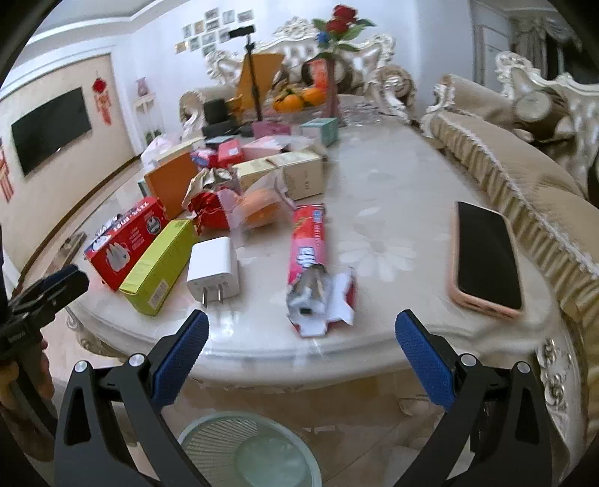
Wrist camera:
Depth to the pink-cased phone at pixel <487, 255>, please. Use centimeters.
15.4 cm.
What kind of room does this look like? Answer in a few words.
A living room.
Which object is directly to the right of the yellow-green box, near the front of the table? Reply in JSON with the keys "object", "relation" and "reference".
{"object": "white plug adapter", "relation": "right of", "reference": "yellow-green box"}
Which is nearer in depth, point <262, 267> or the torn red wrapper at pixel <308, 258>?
The torn red wrapper at pixel <308, 258>.
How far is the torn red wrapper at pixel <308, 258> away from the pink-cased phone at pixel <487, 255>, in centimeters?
15.9 cm.
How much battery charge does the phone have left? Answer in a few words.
Can't tell; its screen is dark.
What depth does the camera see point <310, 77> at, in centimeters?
146.1 cm.
